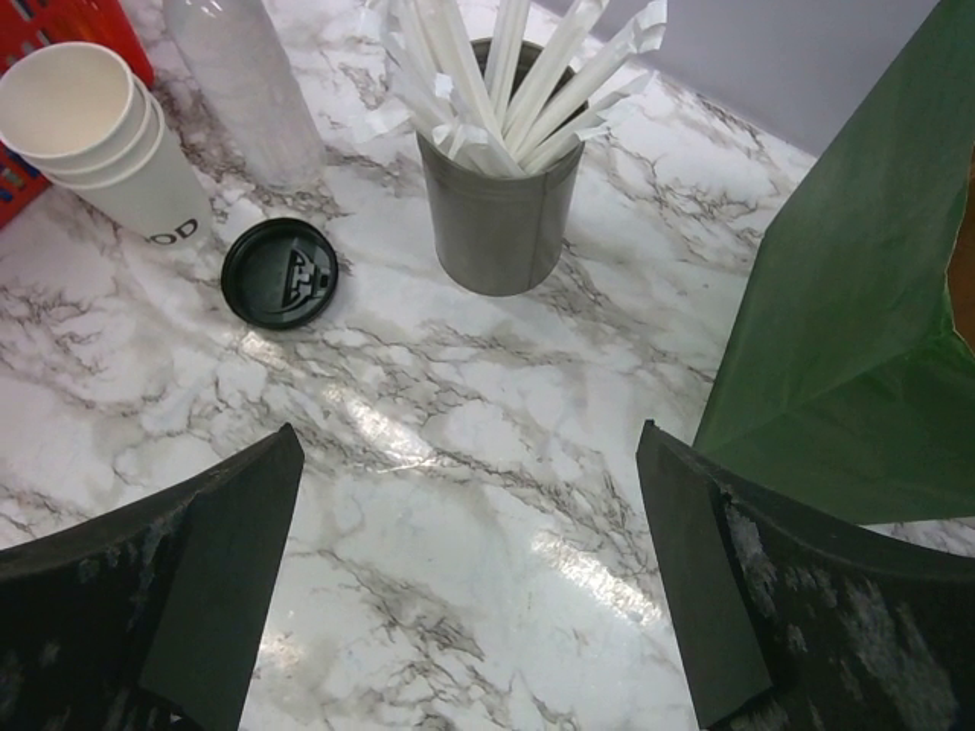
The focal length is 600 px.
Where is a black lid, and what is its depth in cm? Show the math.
Position in the image: (279, 277)
Opposite edges: (223, 273), (337, 273)
Size in pixels = 337 - 223 = 114 px
True size ≈ 9.2 cm
Distance = focal length * true size / size in pixels = 600 * 9.2 / 114 = 48.4 cm
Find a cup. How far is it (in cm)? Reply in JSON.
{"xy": [72, 105], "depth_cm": 41.4}
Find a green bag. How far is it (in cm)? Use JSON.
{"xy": [841, 407], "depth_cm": 25.5}
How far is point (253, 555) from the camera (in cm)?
12.1
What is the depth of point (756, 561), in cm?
8.5
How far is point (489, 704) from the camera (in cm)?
39.7
